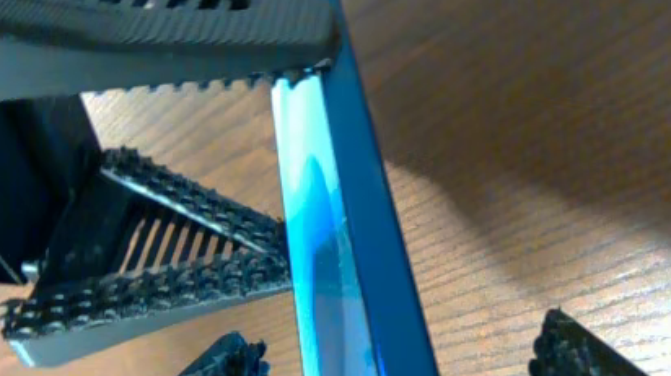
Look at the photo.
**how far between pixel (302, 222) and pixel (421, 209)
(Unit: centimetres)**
7.4 centimetres.

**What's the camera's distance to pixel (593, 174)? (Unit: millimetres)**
143 millimetres.

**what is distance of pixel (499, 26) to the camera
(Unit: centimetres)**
16.3 centimetres.

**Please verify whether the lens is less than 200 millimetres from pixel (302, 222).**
Yes.

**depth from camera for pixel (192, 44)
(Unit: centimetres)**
8.0 centimetres.

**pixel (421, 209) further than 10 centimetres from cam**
Yes.

